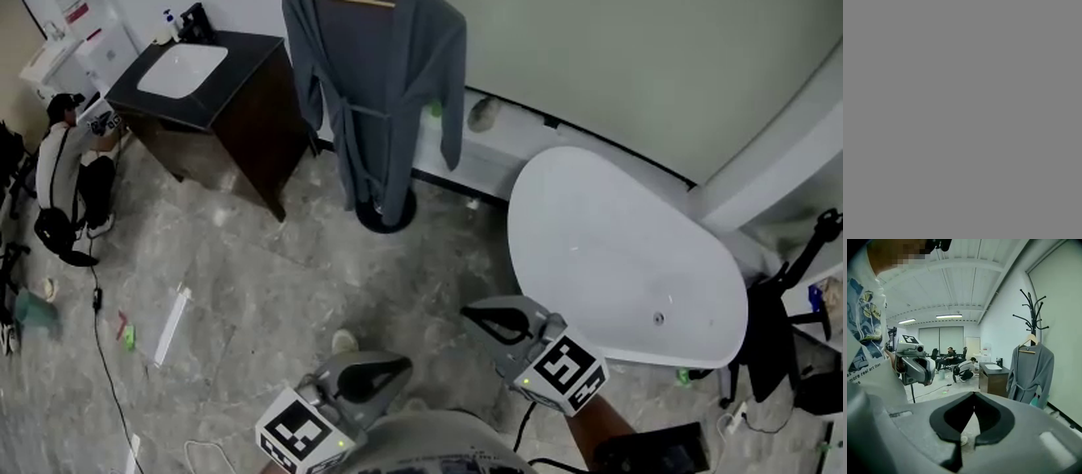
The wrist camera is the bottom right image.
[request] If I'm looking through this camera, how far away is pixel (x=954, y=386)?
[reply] Around 1966 millimeters.
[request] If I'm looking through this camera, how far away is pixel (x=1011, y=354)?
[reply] Around 1132 millimeters.
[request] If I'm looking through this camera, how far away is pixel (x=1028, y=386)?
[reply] Around 381 millimeters.
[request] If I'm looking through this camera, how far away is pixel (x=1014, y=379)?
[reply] Around 597 millimeters.
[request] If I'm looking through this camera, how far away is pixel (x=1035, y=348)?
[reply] Around 372 millimeters.
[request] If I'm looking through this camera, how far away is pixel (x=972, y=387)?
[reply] Around 1862 millimeters.
